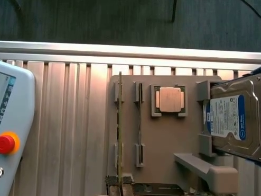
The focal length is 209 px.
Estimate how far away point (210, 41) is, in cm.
126.7
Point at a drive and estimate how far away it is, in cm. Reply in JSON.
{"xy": [233, 118], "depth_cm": 28.2}
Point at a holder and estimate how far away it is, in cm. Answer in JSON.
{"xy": [168, 147], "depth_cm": 37.3}
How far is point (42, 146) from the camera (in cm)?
37.9
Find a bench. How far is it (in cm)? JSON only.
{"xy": [62, 131], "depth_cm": 38.2}
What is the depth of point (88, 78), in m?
0.392
